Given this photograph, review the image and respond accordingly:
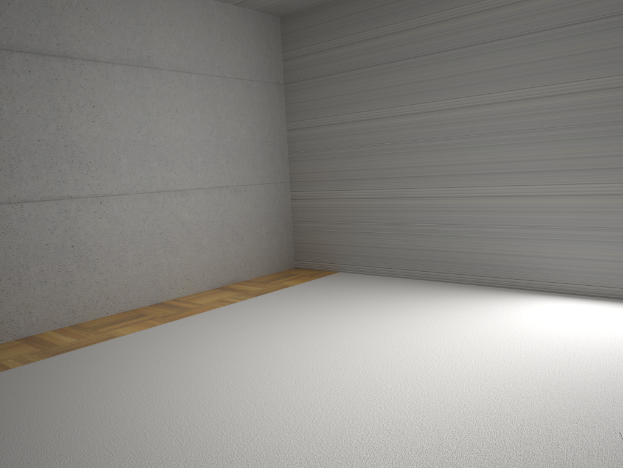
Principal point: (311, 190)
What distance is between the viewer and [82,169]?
4.74 m

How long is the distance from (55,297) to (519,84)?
14.6 ft

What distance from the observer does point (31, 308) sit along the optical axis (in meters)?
4.40

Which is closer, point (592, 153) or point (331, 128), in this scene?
point (592, 153)

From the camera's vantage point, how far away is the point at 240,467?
2.22 m

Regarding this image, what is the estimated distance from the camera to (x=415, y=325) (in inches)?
160

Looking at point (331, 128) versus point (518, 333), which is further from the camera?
point (331, 128)

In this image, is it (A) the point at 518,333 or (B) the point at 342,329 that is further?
(B) the point at 342,329

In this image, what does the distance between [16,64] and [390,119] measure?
3.54 metres

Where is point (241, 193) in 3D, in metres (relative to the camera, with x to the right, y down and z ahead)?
(-0.80, 0.03, 6.16)

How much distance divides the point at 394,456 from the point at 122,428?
134 cm

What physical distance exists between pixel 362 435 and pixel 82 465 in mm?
1222

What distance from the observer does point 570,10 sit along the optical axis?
179 inches

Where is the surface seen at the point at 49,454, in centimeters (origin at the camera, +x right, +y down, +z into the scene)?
(-118, 119, 242)

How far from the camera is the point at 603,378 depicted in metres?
2.90

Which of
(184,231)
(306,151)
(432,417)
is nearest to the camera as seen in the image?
(432,417)

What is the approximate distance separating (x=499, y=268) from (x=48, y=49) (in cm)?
447

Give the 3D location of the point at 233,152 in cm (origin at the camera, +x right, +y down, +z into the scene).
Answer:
(-88, -43, 607)

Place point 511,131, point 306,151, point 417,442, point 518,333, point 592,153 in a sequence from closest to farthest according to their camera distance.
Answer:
point 417,442 < point 518,333 < point 592,153 < point 511,131 < point 306,151

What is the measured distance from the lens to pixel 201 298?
5369 millimetres

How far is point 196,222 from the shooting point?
5672mm

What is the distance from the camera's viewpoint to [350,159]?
20.1ft

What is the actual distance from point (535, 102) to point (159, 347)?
3.74 meters
